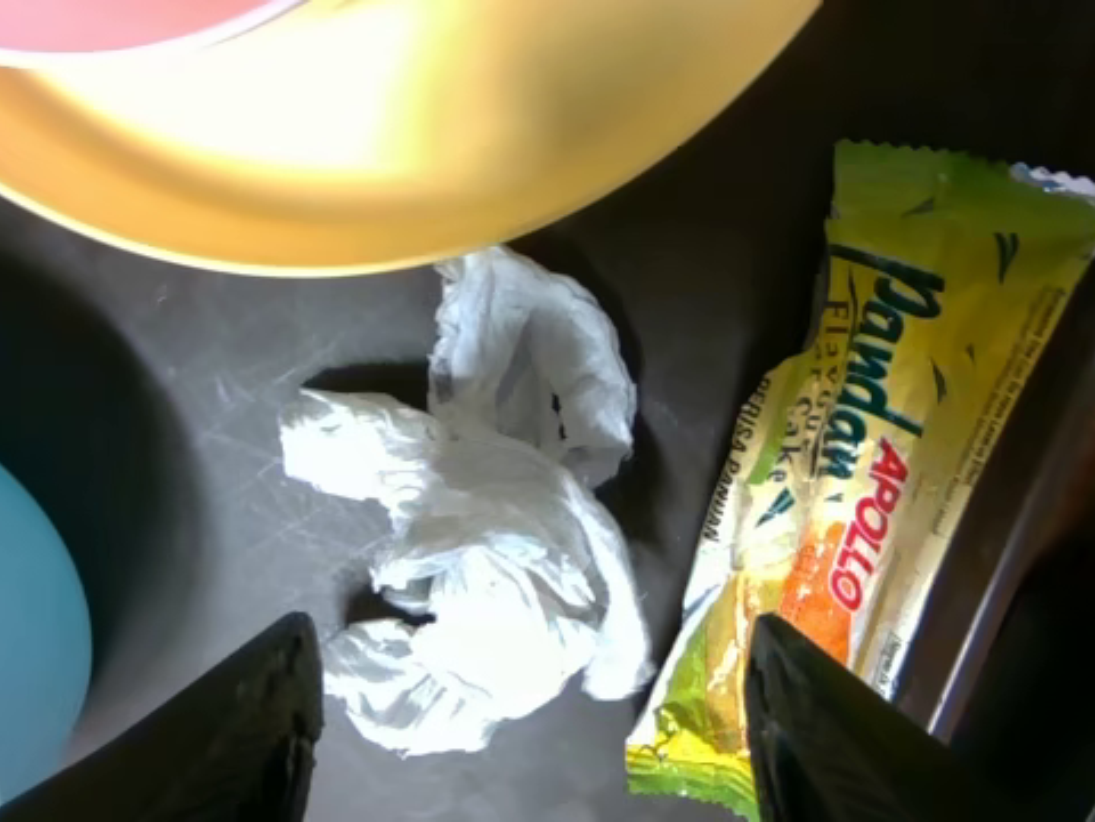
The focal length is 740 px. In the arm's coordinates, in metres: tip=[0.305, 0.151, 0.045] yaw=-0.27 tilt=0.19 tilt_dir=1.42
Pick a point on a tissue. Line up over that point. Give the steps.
Tissue: pixel (487, 560)
Going straight down, the gripper lands at: (529, 567)
Gap right in the picture ≈ -0.008 m
Gap up in the picture ≈ 0.001 m
Picture right, in the arm's axes = (cos(yaw), sin(yaw)) = (cos(-0.27), sin(-0.27)) = (0.964, -0.267)
Picture up, in the arm's axes = (-sin(yaw), cos(yaw)) = (0.267, 0.964)
Move = gap right · picture right + gap up · picture up = -0.008 · (0.964, -0.267) + 0.001 · (0.267, 0.964) = (-0.007, 0.003) m
New position = tip + move = (0.305, 0.151) + (-0.007, 0.003) = (0.298, 0.154) m
Distance to move = √((-0.007)² + 0.003²) = 0.008 m
Lined up to begin with (within 0.02 m)? 0.008 < 0.02, so yes
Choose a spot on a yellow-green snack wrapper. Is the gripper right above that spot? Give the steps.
Yellow-green snack wrapper: pixel (872, 457)
Going straight down, the gripper lands at: (529, 567)
Gap right in the picture ≈ 0.059 m
Gap up in the picture ≈ 0.018 m
Picture right, in the arm's axes = (cos(yaw), sin(yaw)) = (cos(-0.27), sin(-0.27)) = (0.964, -0.267)
Picture up, in the arm's axes = (-sin(yaw), cos(yaw)) = (0.267, 0.964)
Move = gap right · picture right + gap up · picture up = 0.059 · (0.964, -0.267) + 0.018 · (0.267, 0.964) = (0.062, 0.002) m
New position = tip + move = (0.305, 0.151) + (0.062, 0.002) = (0.367, 0.153) m
Distance to move = √(0.062² + 0.002²) = 0.062 m
Lined up (within 0.02 m)? 0.062 ≥ 0.02, so no
